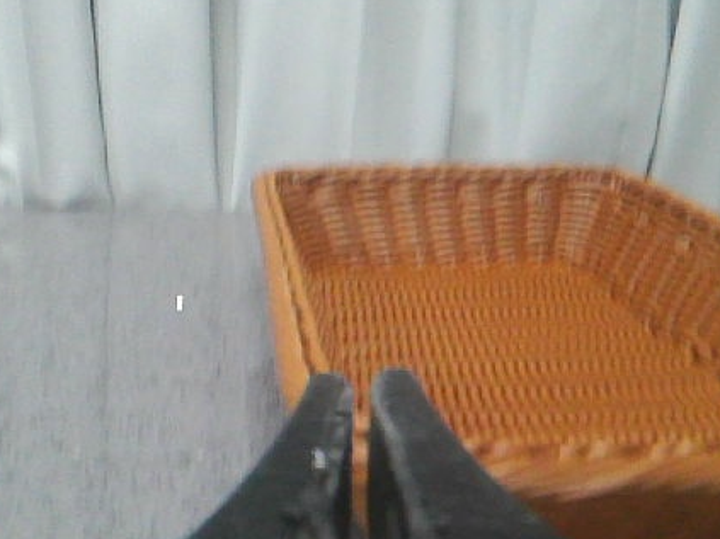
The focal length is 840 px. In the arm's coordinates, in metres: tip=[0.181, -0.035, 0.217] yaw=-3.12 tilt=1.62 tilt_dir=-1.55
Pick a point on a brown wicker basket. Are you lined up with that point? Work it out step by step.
Brown wicker basket: pixel (685, 390)
Where the gripper would land if lowered vertically: below the image
Offset right in the image ≈ 0.158 m
Offset up in the image ≈ 0.231 m
Image right, in the arm's axes = (cos(yaw), sin(yaw)) = (cos(-3.12), sin(-3.12)) = (-1.000, -0.022)
Image up, in the arm's axes = (-sin(yaw), cos(yaw)) = (0.022, -1.000)
Move = offset right * image right + offset up * image up = 0.158 * (-1.000, -0.022) + 0.231 * (0.022, -1.000) = (-0.153, -0.234) m
New position = tip + move = (0.181, -0.035) + (-0.153, -0.234) = (0.028, -0.269) m
Distance to move = sqrt((-0.153)^2 + (-0.234)^2) = 0.280 m
Lined up (within 0.02 m)? 0.280 >= 0.02, so no
